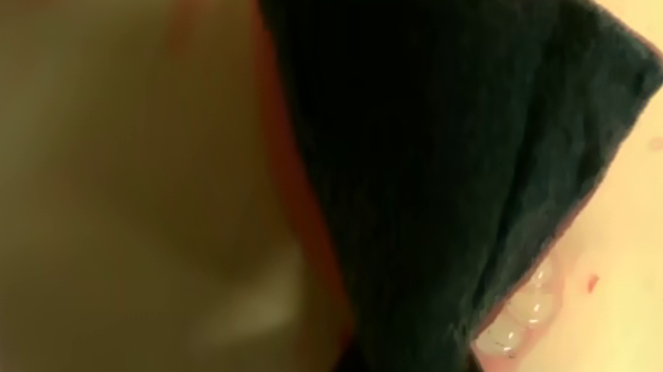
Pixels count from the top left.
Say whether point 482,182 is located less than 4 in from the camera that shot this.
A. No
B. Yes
B
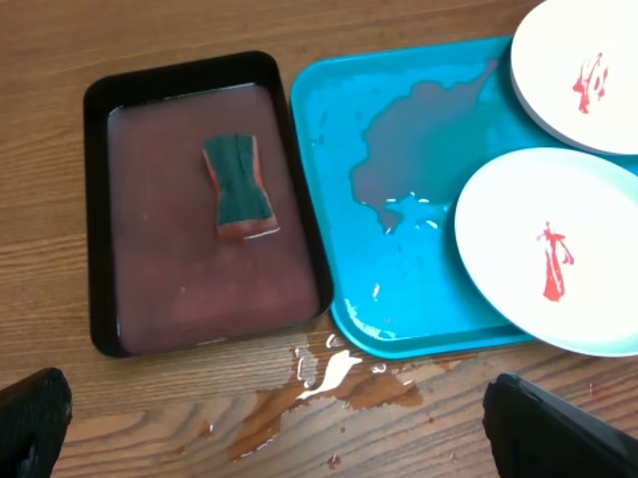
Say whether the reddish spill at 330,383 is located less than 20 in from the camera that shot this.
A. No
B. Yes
B
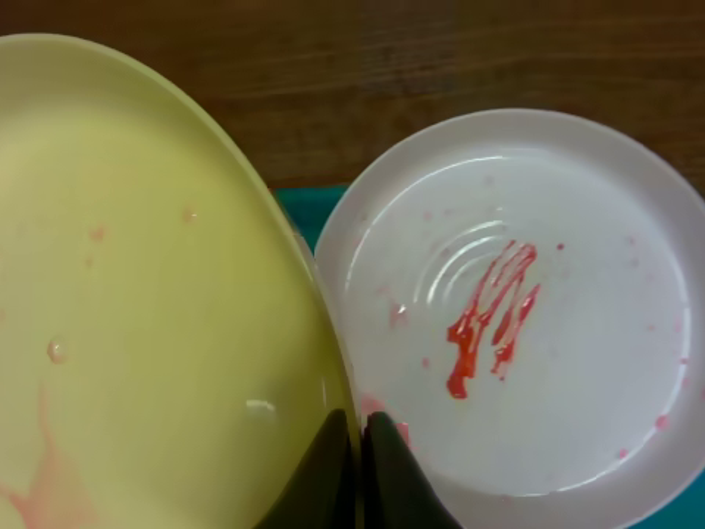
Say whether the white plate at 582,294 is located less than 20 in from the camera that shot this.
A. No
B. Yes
B
